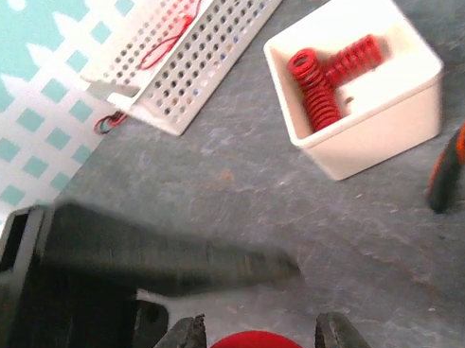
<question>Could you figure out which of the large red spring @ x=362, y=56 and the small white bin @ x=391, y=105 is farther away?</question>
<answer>The large red spring</answer>
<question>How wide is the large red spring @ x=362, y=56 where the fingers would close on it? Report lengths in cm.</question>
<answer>2.8 cm</answer>
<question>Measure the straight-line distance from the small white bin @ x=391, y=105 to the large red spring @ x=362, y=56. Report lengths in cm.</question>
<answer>11.7 cm</answer>
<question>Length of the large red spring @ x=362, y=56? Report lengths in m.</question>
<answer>0.054 m</answer>
